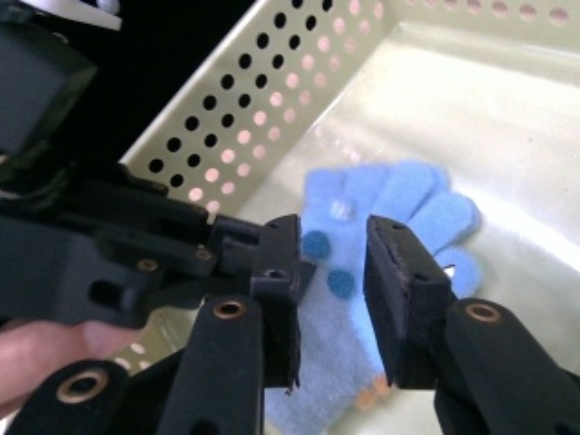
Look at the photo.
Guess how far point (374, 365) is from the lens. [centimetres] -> It's 15.7 centimetres away.
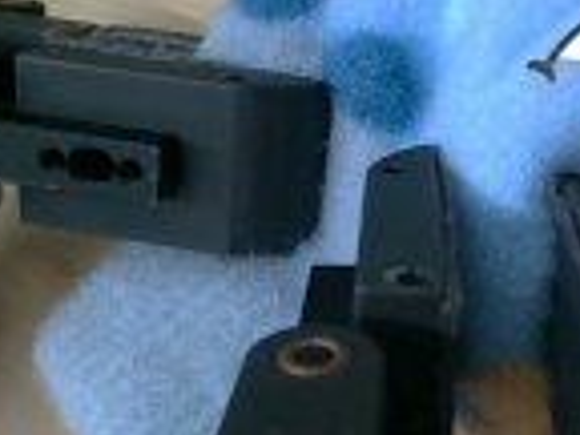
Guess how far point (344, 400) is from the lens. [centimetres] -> It's 6.2 centimetres away.
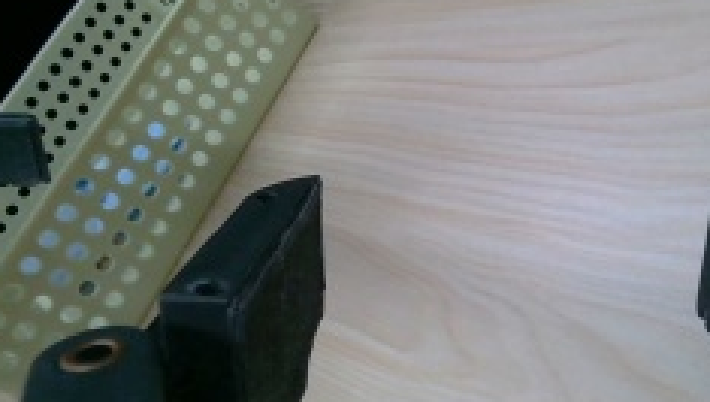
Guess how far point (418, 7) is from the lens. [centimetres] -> It's 36.8 centimetres away.
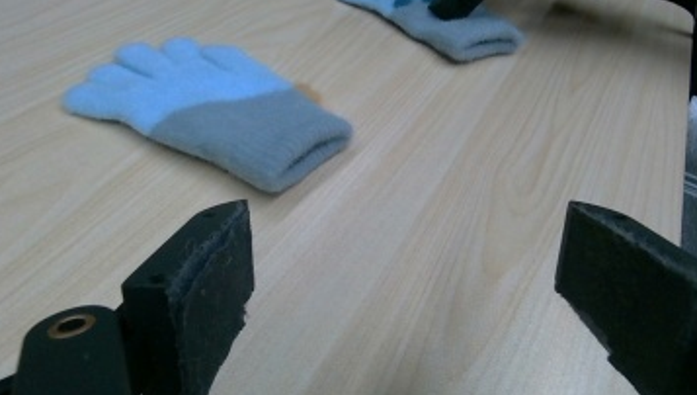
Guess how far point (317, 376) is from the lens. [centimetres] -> It's 13.6 centimetres away.
